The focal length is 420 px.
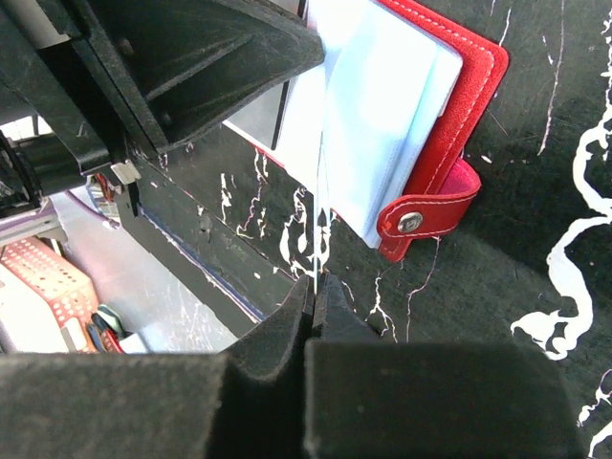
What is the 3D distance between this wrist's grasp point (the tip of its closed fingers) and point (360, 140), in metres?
0.07

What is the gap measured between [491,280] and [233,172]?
181mm

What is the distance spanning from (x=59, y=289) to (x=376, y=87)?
0.76 m

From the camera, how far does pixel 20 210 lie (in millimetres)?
427

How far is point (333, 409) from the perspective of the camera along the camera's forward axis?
1.19 inches

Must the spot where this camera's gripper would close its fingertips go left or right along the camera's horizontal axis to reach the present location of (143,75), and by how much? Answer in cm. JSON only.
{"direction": "left", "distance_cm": 6.1}

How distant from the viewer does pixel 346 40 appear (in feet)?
0.55

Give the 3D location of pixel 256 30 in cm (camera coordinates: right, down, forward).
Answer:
(-1.9, -7.6, 16.1)

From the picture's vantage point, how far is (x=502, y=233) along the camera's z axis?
0.517 ft

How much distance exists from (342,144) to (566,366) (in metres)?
0.13

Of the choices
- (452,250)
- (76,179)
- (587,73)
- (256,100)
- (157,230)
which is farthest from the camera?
(76,179)

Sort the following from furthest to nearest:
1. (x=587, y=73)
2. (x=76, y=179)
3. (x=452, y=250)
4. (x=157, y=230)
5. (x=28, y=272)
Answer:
1. (x=28, y=272)
2. (x=76, y=179)
3. (x=157, y=230)
4. (x=452, y=250)
5. (x=587, y=73)

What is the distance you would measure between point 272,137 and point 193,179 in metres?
0.12

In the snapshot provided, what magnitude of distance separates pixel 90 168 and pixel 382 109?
0.11 metres

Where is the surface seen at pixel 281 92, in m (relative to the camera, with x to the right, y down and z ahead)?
(-0.012, -0.068, 0.207)

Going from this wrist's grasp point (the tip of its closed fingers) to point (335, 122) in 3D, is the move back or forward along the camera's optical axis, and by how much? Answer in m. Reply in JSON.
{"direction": "forward", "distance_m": 0.037}

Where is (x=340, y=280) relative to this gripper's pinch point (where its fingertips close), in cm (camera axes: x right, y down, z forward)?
(1.7, 1.1, 9.4)

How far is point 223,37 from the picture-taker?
15.7 centimetres

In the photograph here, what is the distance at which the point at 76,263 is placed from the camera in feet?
2.64

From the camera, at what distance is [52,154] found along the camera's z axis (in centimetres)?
44.0

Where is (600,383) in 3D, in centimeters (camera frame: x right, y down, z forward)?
(11.5, 6.0, 15.1)

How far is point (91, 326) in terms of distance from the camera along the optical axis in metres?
0.77

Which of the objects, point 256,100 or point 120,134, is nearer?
point 120,134

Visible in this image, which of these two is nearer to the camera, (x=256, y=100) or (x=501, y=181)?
(x=501, y=181)

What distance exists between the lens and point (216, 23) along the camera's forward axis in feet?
0.50

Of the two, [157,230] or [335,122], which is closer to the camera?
[335,122]

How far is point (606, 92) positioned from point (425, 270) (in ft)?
0.34
